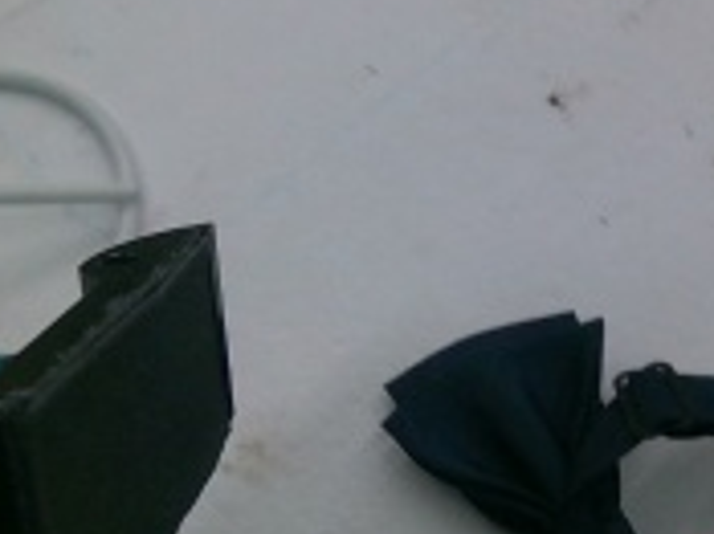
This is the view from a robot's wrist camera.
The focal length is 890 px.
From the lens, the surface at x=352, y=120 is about 25.8 cm away.
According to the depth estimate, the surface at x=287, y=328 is 22.6 cm from the camera.
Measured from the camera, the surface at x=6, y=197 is 26.2 cm away.
